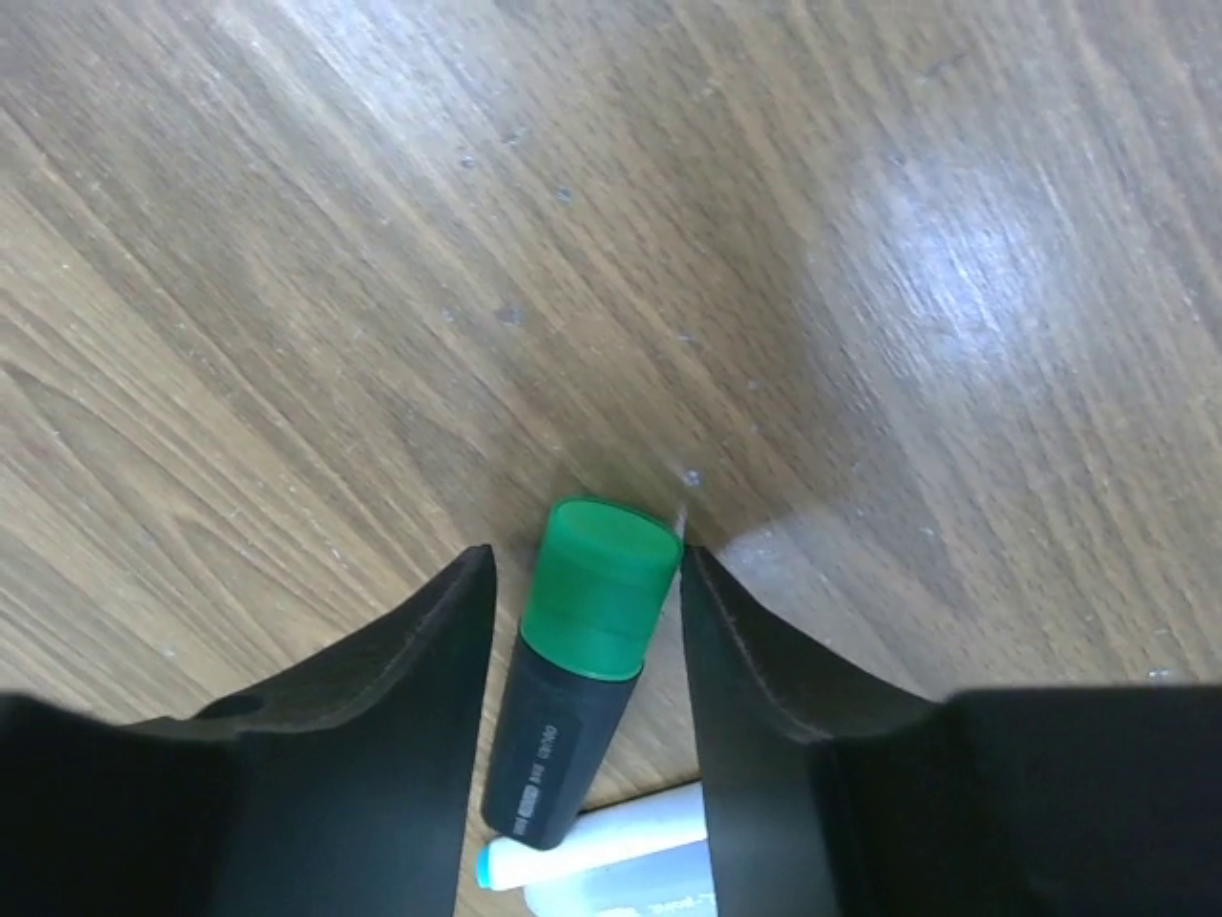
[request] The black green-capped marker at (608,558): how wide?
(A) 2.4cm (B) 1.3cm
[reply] (A)
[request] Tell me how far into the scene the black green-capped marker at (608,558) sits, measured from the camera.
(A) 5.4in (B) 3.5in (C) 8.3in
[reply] (A)
